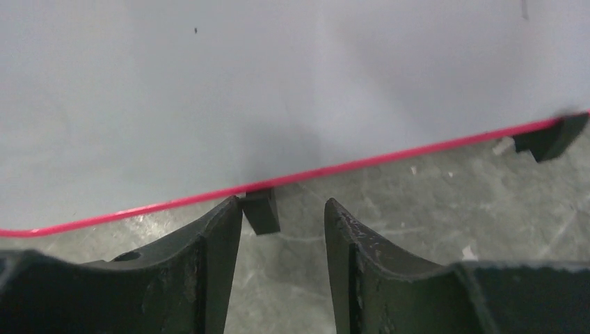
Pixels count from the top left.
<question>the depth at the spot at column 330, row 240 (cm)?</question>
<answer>Depth: 13 centimetres.</answer>
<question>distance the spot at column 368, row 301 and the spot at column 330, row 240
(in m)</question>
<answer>Roughly 0.06 metres in a straight line.</answer>
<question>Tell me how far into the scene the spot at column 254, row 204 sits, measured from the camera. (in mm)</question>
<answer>About 144 millimetres.</answer>
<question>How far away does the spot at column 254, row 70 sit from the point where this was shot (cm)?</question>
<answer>Roughly 13 centimetres.</answer>
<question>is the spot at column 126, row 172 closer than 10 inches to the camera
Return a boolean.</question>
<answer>True</answer>
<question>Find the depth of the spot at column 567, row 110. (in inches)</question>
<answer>Somewhere near 6 inches.</answer>
